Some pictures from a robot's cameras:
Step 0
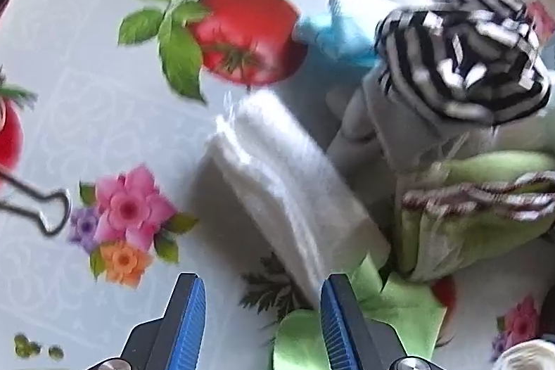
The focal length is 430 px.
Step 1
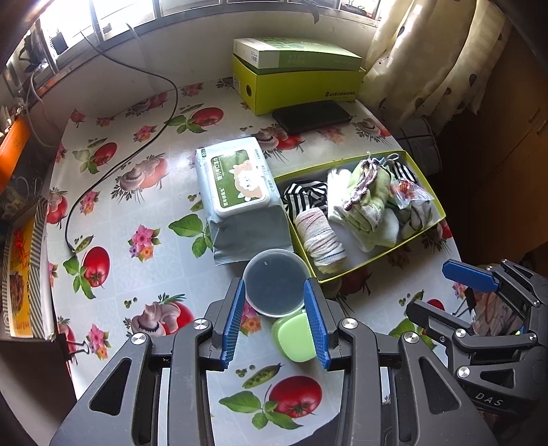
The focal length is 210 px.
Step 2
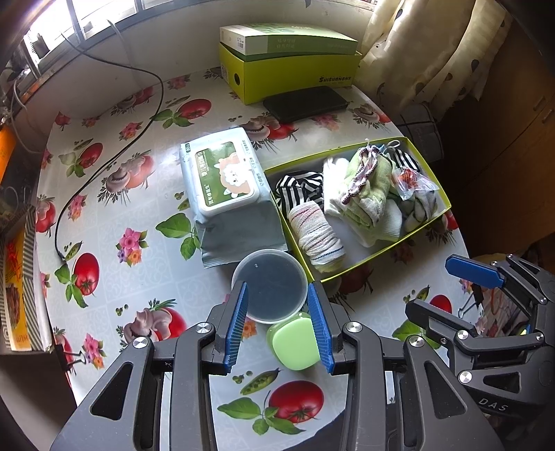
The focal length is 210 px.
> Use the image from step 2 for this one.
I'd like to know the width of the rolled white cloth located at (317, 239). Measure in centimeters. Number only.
4.3
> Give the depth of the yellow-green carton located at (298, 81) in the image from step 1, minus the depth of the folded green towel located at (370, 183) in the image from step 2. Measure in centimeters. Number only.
11.6
